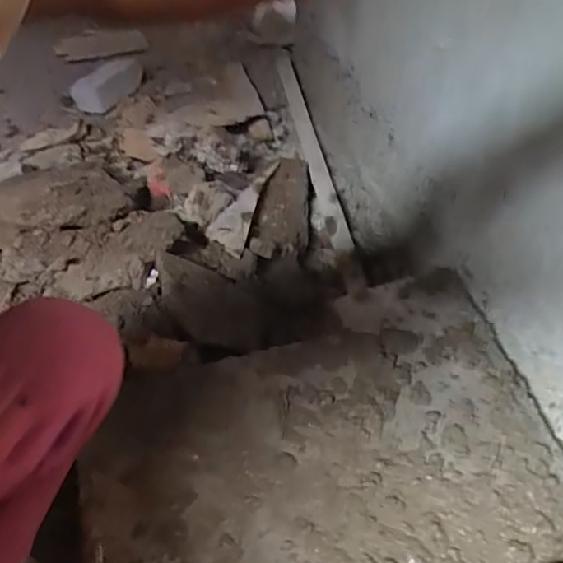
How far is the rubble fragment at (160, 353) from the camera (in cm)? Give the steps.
Opposite edges: (124, 346), (188, 346)
Actual size ~ 9.2 cm
Size in pixels = 188 - 124 = 64 px
Focal length ~ 520 px
Distance from the camera = focal length * actual size / size in pixels = 520 * 9.2 / 64 = 74.8 cm
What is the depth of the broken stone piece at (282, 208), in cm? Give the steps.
Opposite edges: (282, 157), (282, 255)
Actual size ~ 22.1 cm
Size in pixels = 255 - 157 = 98 px
Distance from the camera = focal length * actual size / size in pixels = 520 * 22.1 / 98 = 117.3 cm
